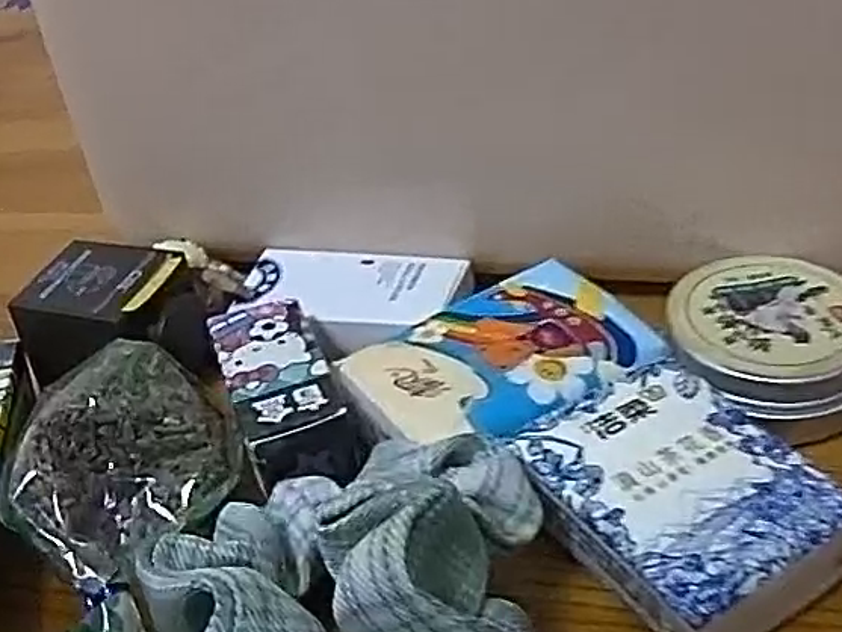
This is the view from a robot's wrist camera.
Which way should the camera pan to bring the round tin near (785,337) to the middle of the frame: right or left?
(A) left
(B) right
(B) right
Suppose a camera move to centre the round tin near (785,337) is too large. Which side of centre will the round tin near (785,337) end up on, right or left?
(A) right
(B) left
(B) left
